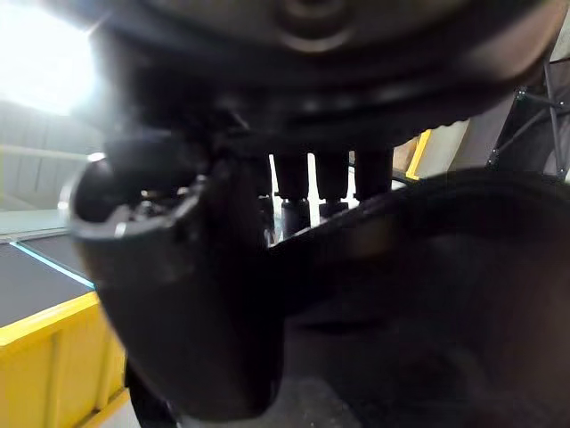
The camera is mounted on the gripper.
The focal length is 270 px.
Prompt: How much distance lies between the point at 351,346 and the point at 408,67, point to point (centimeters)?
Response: 6.4 cm

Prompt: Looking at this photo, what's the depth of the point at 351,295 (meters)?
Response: 0.067 m

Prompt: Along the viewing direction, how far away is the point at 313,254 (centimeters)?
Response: 6.5 cm

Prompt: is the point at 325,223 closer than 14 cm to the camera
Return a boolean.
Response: true

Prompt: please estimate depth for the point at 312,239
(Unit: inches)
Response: 2.5 in

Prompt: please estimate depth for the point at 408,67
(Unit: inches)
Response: 1.8 in

